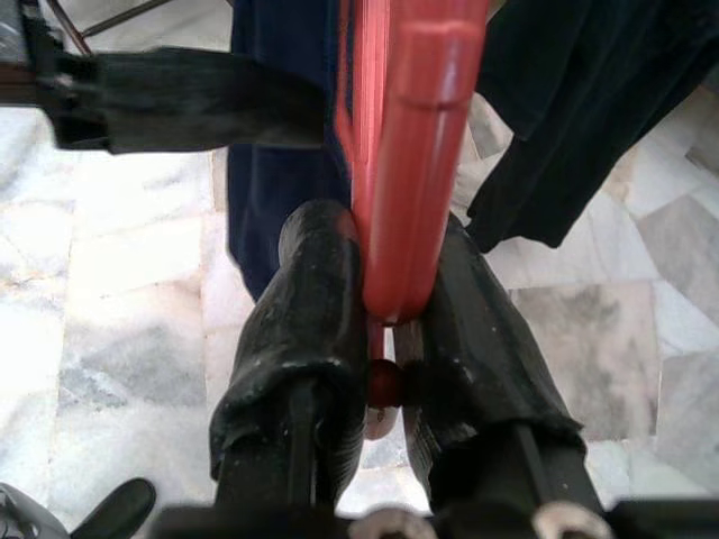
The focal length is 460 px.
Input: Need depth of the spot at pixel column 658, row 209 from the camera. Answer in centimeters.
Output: 104.3
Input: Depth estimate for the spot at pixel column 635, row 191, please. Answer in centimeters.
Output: 106.3
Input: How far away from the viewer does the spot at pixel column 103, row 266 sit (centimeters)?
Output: 88.1
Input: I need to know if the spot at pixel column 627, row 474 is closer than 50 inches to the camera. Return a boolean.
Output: True
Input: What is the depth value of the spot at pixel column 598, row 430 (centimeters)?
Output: 80.0
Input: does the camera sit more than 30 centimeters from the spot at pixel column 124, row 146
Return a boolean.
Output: False
